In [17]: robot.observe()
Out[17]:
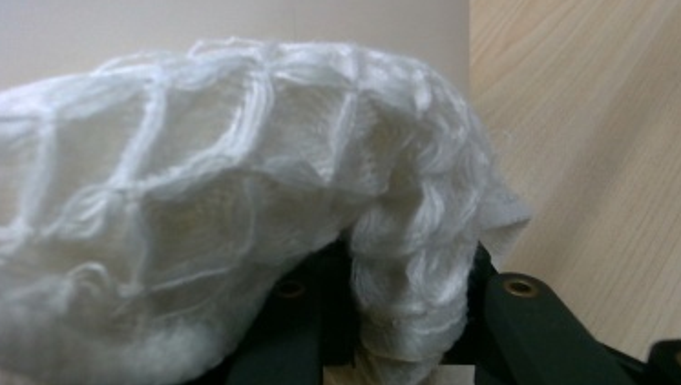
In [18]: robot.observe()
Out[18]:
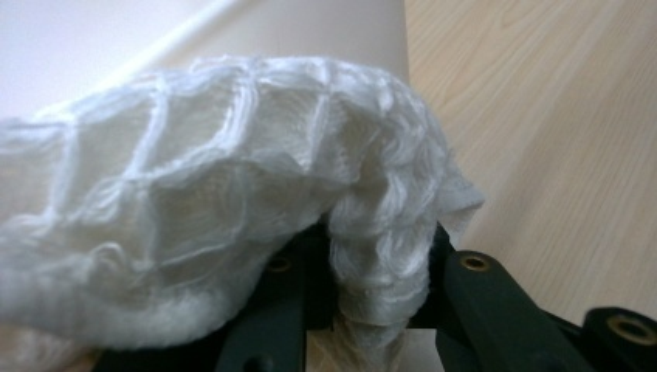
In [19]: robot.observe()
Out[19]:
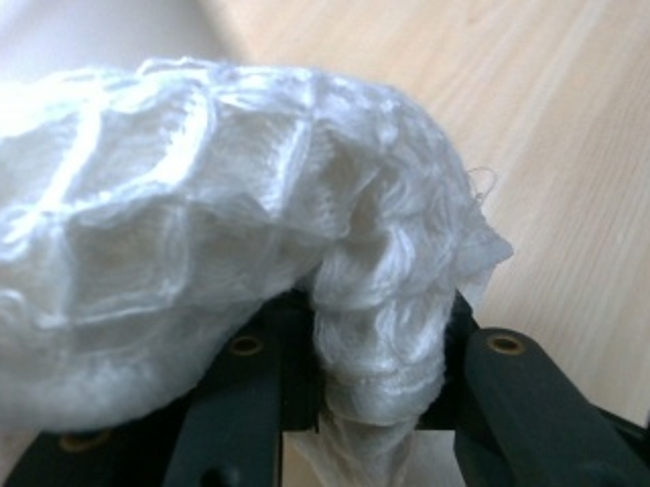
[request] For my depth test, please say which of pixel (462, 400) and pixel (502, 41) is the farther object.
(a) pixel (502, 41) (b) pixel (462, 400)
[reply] (a) pixel (502, 41)
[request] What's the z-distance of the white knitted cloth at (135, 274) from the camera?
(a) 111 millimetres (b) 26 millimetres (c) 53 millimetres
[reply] (c) 53 millimetres
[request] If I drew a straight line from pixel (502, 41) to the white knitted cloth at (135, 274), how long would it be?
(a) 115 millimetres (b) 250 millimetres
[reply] (b) 250 millimetres
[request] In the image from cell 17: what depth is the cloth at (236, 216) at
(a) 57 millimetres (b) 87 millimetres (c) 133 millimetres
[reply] (a) 57 millimetres
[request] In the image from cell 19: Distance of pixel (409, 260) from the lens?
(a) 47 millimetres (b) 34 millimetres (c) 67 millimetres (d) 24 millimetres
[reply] (c) 67 millimetres
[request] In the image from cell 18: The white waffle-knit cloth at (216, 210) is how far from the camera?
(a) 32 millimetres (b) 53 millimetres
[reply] (b) 53 millimetres
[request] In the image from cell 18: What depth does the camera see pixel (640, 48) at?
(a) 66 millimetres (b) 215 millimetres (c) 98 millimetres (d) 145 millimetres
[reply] (b) 215 millimetres
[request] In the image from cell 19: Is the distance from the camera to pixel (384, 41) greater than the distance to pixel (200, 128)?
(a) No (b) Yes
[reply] (b) Yes
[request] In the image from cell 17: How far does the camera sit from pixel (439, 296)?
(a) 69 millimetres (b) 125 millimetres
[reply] (a) 69 millimetres
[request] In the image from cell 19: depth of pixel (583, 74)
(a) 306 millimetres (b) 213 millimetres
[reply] (b) 213 millimetres
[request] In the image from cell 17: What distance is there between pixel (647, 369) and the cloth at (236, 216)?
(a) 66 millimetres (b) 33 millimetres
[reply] (a) 66 millimetres
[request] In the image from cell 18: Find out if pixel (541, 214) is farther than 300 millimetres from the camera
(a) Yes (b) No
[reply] (b) No
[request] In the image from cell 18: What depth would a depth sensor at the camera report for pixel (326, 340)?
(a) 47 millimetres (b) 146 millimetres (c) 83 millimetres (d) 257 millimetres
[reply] (c) 83 millimetres
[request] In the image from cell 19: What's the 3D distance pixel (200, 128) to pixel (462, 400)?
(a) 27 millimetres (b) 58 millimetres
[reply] (b) 58 millimetres
